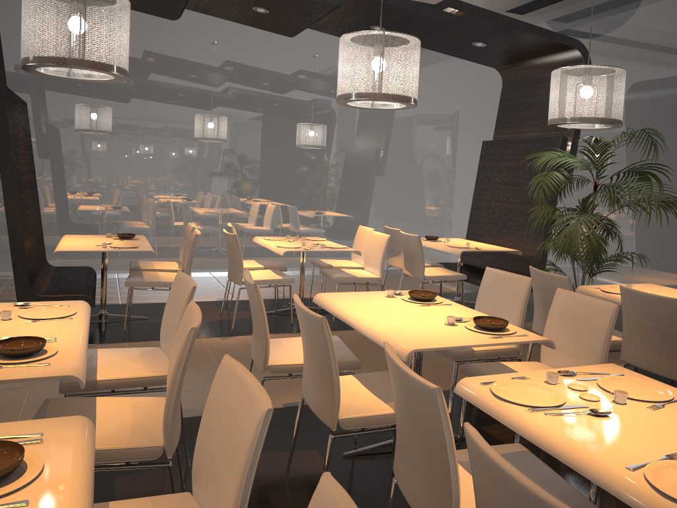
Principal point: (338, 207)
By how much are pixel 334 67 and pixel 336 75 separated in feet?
0.34

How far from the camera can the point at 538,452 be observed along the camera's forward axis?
3.14 meters

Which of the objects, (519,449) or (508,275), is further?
(508,275)

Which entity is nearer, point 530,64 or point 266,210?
point 530,64

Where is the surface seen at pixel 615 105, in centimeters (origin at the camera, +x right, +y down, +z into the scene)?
(239, -88, 504)

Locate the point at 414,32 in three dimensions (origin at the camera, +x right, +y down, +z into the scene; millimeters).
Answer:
(792, -1824, 6065)

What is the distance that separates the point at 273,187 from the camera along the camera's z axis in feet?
26.8

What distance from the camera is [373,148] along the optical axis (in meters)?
8.71

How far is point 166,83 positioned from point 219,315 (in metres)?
3.39

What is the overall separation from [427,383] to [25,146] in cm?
470

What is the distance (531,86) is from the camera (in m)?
7.05

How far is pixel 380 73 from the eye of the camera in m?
4.21

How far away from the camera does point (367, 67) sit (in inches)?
166

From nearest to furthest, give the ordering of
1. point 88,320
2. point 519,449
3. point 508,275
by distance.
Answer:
point 519,449 < point 88,320 < point 508,275

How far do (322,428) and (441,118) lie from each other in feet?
21.7

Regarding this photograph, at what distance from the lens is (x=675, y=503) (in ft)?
4.34

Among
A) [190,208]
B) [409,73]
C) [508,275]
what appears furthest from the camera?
[190,208]

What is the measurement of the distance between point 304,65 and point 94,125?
2.89 m

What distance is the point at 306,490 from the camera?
2640mm

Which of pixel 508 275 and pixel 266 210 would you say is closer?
pixel 508 275

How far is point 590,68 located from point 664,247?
9.03ft

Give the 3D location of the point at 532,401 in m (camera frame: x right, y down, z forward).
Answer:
(0.63, 0.63, 1.90)

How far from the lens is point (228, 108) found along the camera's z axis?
7859mm
